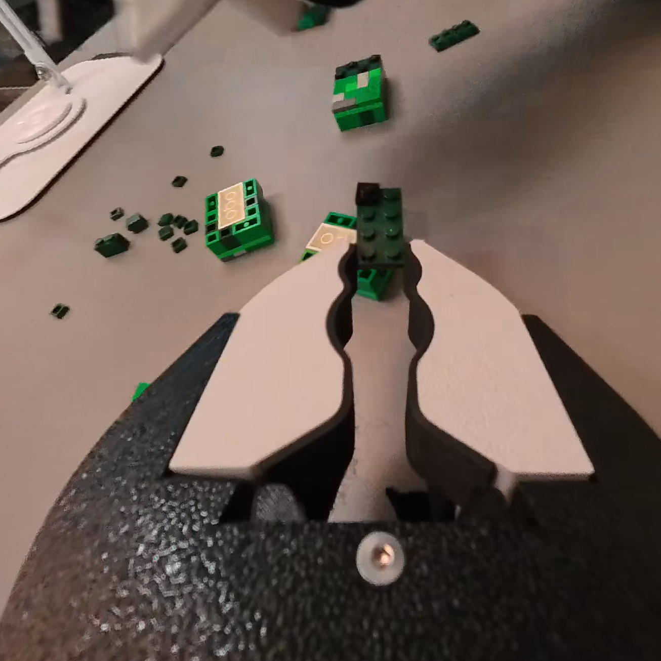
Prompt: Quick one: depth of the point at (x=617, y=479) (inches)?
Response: about 2.4in

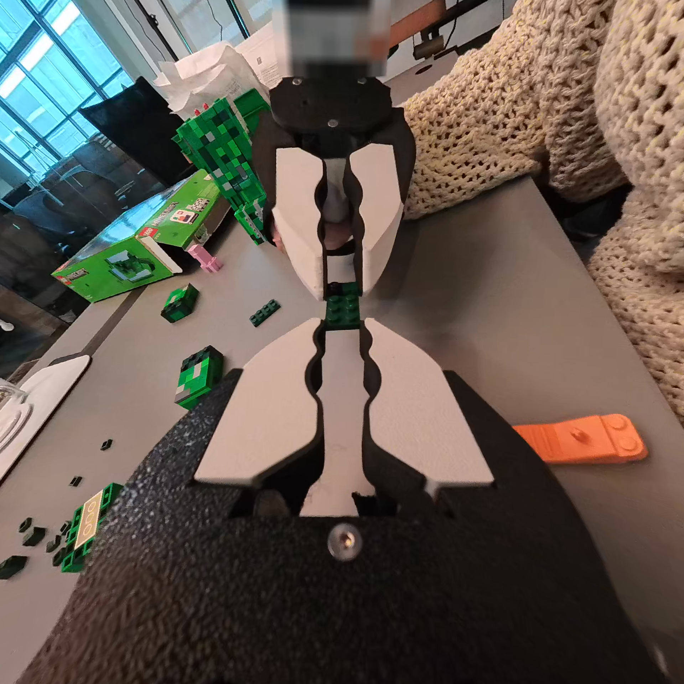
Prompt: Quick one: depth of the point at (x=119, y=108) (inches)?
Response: about 45.8in

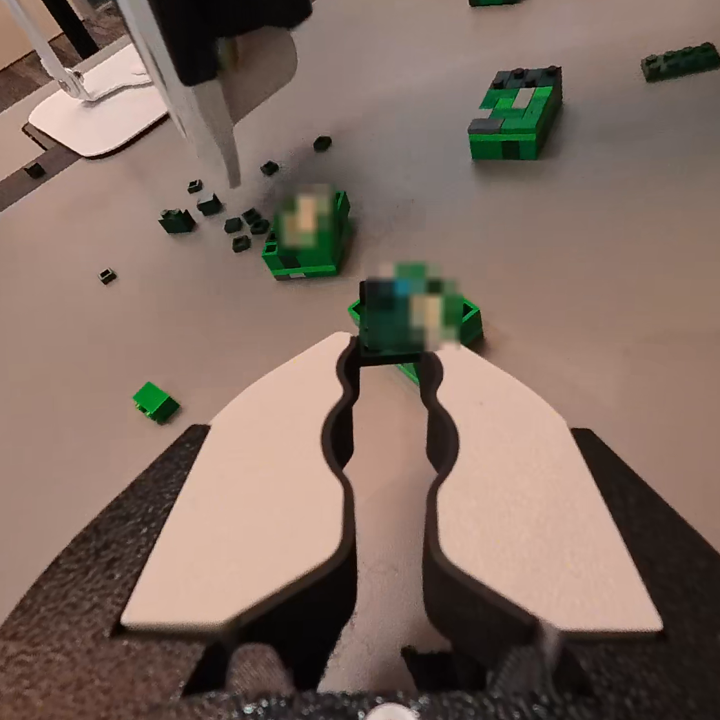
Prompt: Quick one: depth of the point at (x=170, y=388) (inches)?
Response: about 9.0in

